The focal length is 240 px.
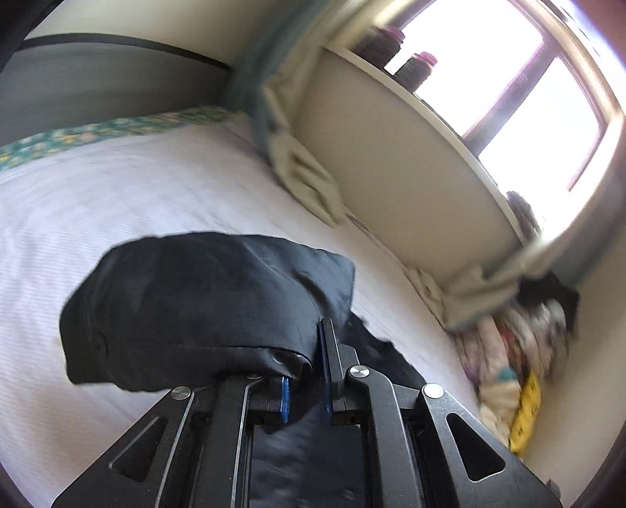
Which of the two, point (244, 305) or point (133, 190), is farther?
point (133, 190)

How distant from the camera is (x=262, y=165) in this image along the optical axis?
0.709m

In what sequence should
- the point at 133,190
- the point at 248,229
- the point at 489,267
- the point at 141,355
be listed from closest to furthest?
1. the point at 141,355
2. the point at 133,190
3. the point at 248,229
4. the point at 489,267

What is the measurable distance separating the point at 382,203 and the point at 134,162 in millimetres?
818

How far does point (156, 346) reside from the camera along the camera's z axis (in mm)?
79

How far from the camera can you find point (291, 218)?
2.040 ft

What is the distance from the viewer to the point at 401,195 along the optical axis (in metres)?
0.832

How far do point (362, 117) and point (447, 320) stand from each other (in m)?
0.839

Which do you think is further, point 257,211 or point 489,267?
point 489,267

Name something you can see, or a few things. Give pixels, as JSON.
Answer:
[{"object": "dark headboard", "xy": [98, 78]}]

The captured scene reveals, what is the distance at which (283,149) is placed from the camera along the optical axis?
2.215 feet

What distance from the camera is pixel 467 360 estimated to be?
718 millimetres

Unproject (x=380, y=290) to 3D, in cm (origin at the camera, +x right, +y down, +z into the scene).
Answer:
(21.8, 7.2, 67.9)

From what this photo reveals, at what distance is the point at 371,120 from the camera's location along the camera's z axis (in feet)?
2.342

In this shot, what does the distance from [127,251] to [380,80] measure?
893 mm

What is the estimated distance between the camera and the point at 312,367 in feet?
0.301

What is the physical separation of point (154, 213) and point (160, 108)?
485mm

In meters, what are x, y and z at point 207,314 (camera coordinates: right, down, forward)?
(-0.039, 0.020, 0.089)
